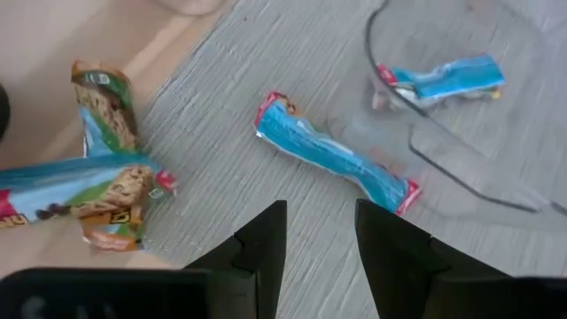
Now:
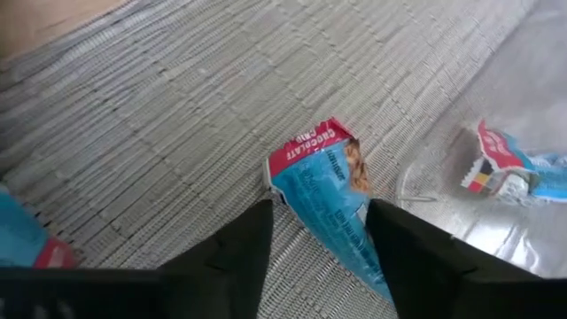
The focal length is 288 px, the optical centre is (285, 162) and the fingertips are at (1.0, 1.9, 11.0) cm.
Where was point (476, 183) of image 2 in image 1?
[380, 103]
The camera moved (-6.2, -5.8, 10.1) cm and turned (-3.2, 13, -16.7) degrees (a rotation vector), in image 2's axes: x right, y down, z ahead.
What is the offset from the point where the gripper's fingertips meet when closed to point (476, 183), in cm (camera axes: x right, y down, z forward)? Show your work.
Same point in image 1: (380, 103)
Lens distortion: small
Without the rotation = (380, 103) rotated by (3.2, -13, 16.7) degrees = (327, 109)
Parallax in x = 327 − 476 = -149 px
Pixels from centre = 327 − 285 = 42 px
Depth = (focal length × move right − pixels from centre × move ahead) ÷ parallax = (288 × (-6.2) − 42 × 10.1) ÷ (-149) = (-1785.6 − 424.2) ÷ (-149) = -2209.8 ÷ (-149) = 14.8 cm
Right of the camera = (x − centre x) × depth ÷ focal length = (476 − 285) × 14.8 ÷ 288 = 9.8 cm
Down from the camera = (y − centre y) × depth ÷ focal length = (183 − 162) × 14.8 ÷ 288 = 1.1 cm
Offset = (right, down, depth) − fingertips = (9.8, 1.1, 14.8) − (1.0, 1.9, 11.0) = (8.8, -0.8, 3.8) cm
Between the fingers? no
